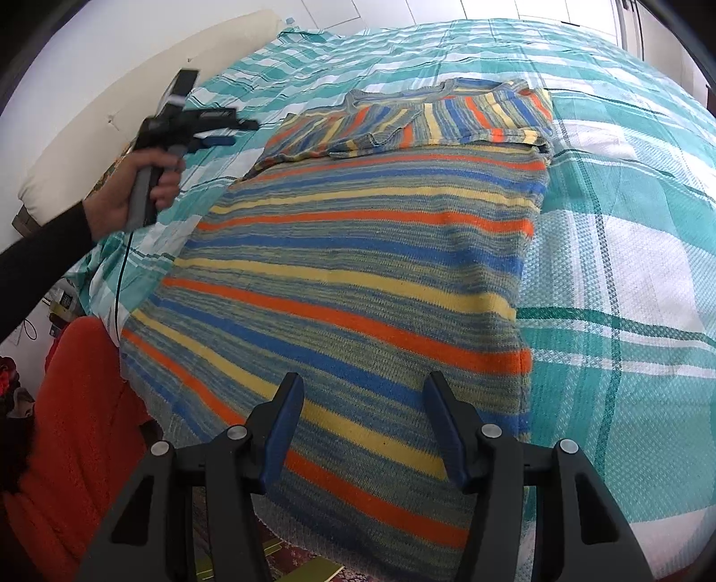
**Question:** Taking depth into account, what's the distance between point (145, 305) and point (266, 513)? Spell it out.
**Answer:** twenty-eight centimetres

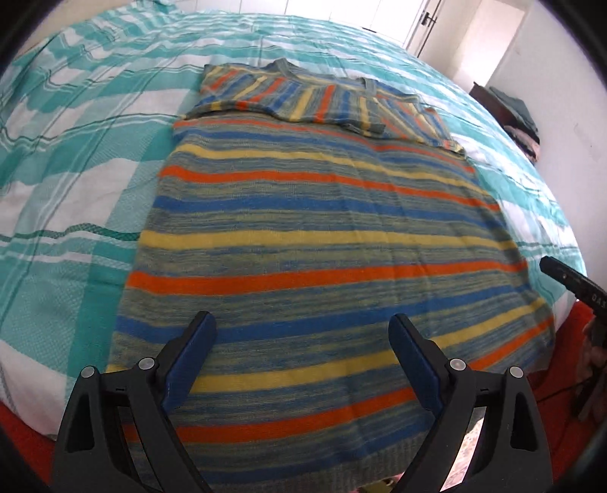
**Question:** Taking depth into account, what's the distance between point (373, 358) and point (331, 399)? Spell it out.
**Answer:** three centimetres

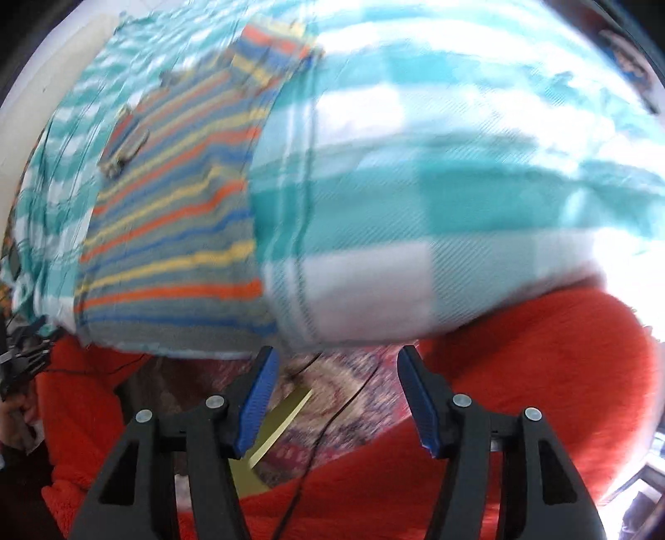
**Question:** Taking depth into account, what's the distance between point (496, 241) and point (170, 290)? Spell it out.
**Answer:** twenty-five centimetres

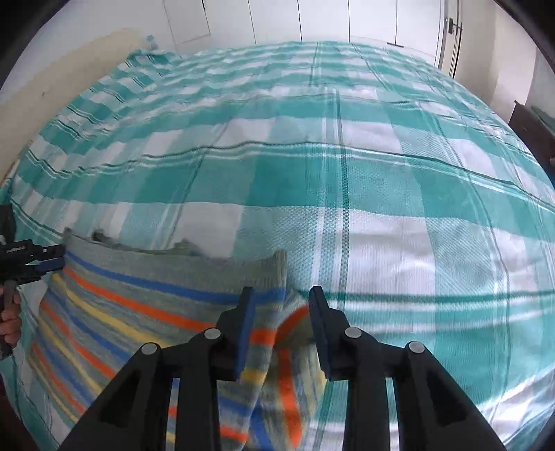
**Question:** Taking depth into account, what's the distance between point (231, 147) and point (316, 246)? Spell it out.
**Answer:** seventeen centimetres

